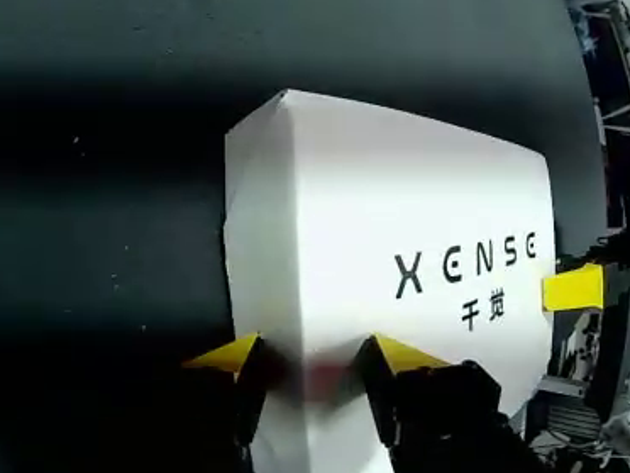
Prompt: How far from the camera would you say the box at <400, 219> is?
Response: About 4.6 in

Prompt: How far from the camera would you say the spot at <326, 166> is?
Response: About 3.9 in

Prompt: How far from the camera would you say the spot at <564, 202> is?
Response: About 12.7 in

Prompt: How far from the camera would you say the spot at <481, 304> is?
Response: About 5.8 in

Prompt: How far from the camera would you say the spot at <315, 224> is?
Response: About 3.9 in

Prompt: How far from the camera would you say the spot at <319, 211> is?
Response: About 3.9 in

